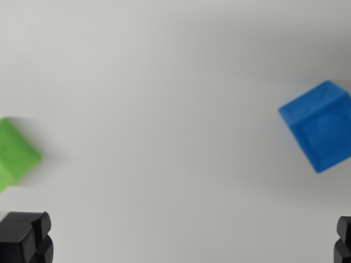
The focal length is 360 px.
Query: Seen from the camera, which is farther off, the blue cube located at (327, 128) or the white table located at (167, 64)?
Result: The white table.
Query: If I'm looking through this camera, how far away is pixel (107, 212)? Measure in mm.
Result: 393 mm.
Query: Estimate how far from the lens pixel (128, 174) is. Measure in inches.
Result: 14.8 in.
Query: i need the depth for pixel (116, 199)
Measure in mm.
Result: 387 mm.
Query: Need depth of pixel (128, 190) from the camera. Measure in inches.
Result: 15.0 in.
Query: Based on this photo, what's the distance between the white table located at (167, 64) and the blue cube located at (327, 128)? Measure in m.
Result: 0.154 m.
